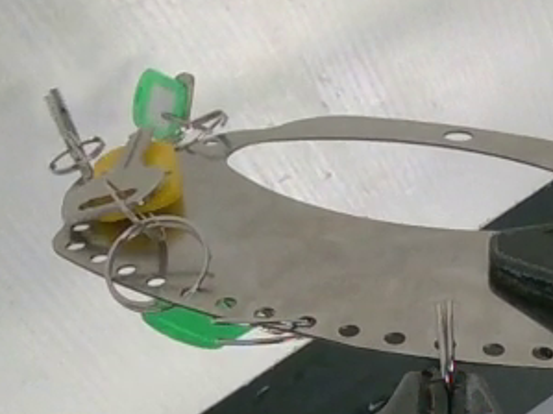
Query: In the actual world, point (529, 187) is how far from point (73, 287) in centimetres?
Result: 22.6 centimeters.
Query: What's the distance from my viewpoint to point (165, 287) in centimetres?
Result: 21.2 centimeters.
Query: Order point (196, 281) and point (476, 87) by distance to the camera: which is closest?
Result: Point (196, 281).
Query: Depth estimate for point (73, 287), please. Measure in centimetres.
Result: 37.3 centimeters.
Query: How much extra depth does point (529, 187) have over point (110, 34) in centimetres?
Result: 6.6 centimeters.
